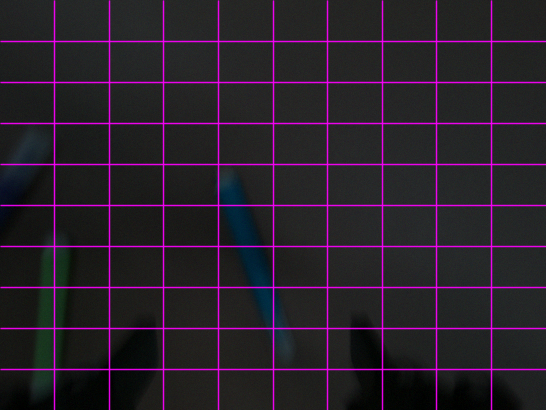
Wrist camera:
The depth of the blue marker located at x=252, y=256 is 0.214 m.
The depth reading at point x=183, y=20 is 0.205 m.
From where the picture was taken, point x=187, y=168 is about 0.218 m away.
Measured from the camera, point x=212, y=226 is 0.223 m away.
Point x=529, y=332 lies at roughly 0.235 m from the camera.
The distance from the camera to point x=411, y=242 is 0.226 m.
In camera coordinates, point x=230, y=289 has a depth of 0.230 m.
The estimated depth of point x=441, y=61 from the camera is 0.209 m.
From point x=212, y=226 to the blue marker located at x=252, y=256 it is 0.035 m.
